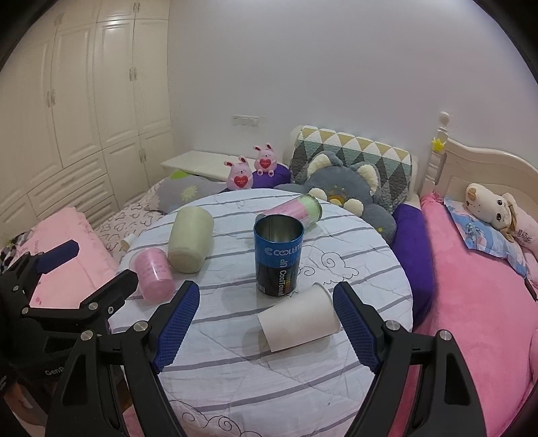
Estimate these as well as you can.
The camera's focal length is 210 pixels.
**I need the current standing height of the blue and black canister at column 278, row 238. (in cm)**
10.2 cm

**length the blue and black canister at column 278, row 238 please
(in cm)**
11.8 cm

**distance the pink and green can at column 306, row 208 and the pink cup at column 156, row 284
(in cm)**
29.5 cm

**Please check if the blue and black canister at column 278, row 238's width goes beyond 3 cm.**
yes

